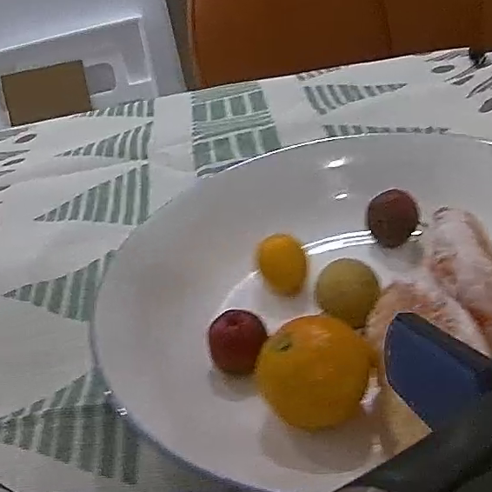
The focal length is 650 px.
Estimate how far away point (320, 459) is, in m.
0.190
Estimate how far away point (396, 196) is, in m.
0.278
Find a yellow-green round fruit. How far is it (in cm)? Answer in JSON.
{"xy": [346, 291], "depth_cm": 23.7}
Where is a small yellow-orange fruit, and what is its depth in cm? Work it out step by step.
Position in the image: (282, 262)
Opposite edges: (282, 234), (282, 295)
Apparent size = 295 − 234 = 61 px
True size ≈ 2.7 cm
Distance = focal length × true size ÷ apparent size = 650 × 2.7 ÷ 61 = 28.8 cm
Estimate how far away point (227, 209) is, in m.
0.303
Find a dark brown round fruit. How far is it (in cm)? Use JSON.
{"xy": [393, 218], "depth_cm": 27.6}
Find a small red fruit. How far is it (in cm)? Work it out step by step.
Position in the image: (237, 341)
Opposite edges: (222, 372), (246, 311)
Apparent size = √((246 − 222)² + (372 − 311)²) = 66 px
True size ≈ 2.5 cm
Distance = focal length × true size ÷ apparent size = 650 × 2.5 ÷ 66 = 24.6 cm
